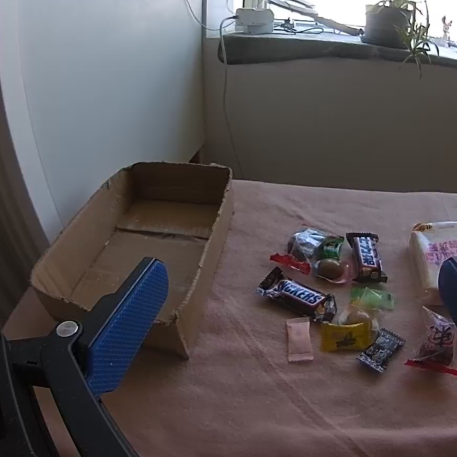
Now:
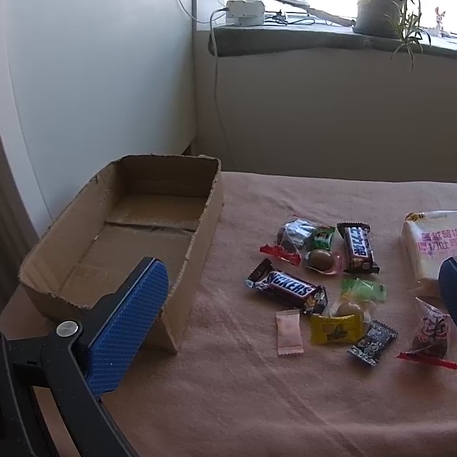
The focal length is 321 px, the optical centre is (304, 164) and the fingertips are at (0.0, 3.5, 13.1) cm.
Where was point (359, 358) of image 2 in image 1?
[368, 365]
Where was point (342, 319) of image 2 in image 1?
[351, 327]
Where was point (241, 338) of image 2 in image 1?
[252, 344]
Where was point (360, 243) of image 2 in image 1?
[369, 253]
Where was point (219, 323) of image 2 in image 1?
[231, 330]
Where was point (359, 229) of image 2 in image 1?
[368, 239]
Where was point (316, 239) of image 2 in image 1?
[325, 249]
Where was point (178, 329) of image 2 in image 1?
[190, 335]
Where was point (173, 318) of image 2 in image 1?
[186, 324]
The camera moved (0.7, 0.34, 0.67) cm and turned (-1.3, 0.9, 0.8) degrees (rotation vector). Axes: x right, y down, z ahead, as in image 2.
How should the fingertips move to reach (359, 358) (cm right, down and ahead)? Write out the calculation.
In image 1: (368, 365)
Lens distortion: too large to triangulate
Estimated depth ≈ 23.2 cm
Right of the camera ≈ 4.6 cm
Down from the camera ≈ 16.3 cm
Offset = (right, down, depth) - fingertips = (4.6, 16.3, 23.2) - (0.0, 3.5, 13.1) = (4.6, 12.8, 10.1) cm
Between the fingers? no
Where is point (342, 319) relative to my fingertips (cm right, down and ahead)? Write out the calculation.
In image 1: (351, 327)
Lens distortion: too large to triangulate
Estimated depth ≈ 25.8 cm
Right of the camera ≈ 3.3 cm
Down from the camera ≈ 13.6 cm
Offset = (right, down, depth) - fingertips = (3.3, 13.6, 25.8) - (0.0, 3.5, 13.1) = (3.3, 10.1, 12.7) cm
Between the fingers? no
